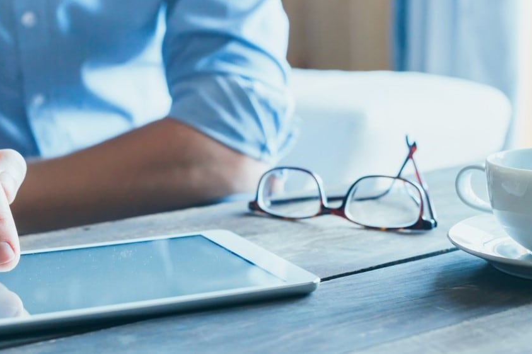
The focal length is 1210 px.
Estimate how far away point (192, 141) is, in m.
0.979
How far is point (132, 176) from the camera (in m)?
0.974
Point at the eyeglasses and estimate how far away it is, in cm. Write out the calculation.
Location: (353, 203)
Endpoints: (255, 194), (432, 205)
Apparent size = sqrt((432 - 255)**2 + (205 - 194)**2) = 177 px
Physical size ~ 12.1 cm
Depth = focal length * physical size / apparent size = 1210 * 12.1 / 177 = 82.7 cm
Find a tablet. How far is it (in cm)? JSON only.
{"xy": [97, 285], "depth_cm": 64.4}
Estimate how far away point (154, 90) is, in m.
1.088
